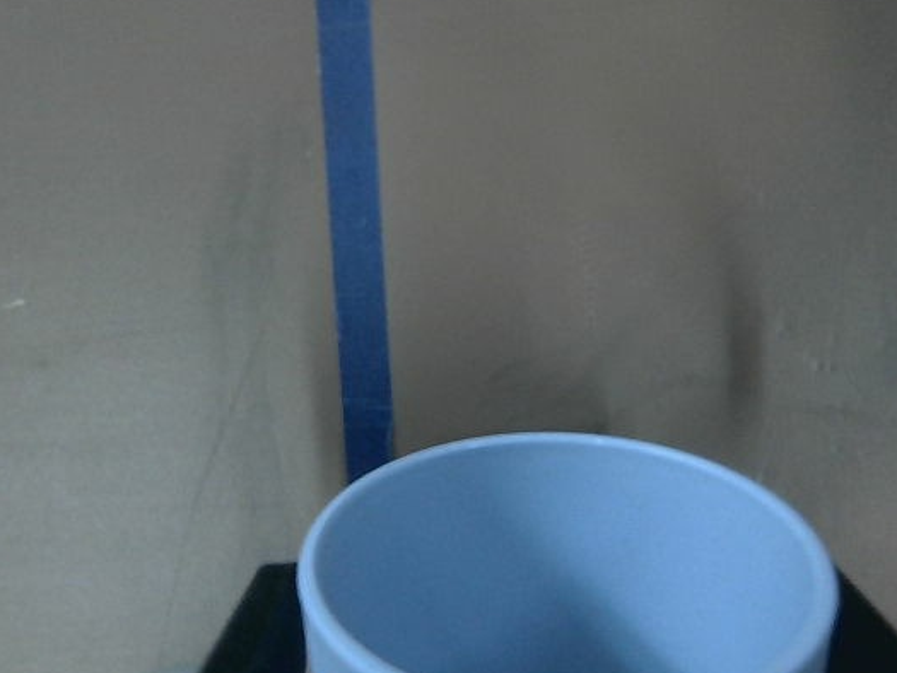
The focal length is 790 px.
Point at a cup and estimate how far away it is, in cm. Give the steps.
Pixel: (511, 566)
Endpoints: (299, 565), (832, 565)
Size in the image = 832 - 299 = 533 px
True size ≈ 9.2 cm
Depth = focal length * true size / size in the image = 790 * 9.2 / 533 = 13.6 cm
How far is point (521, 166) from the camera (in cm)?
15.7
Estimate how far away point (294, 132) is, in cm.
15.5
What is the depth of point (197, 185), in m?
0.155
